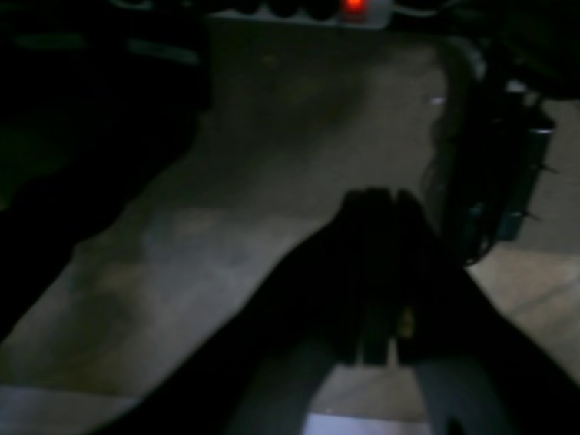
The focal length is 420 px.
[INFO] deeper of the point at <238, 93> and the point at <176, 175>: The point at <176, 175>
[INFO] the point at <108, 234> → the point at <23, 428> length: 66.6 centimeters
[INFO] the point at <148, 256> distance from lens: 90.2 centimeters
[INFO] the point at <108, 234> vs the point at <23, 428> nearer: The point at <108, 234>
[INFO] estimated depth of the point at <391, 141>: 66.9 centimeters
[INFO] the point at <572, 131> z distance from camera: 59.7 centimeters
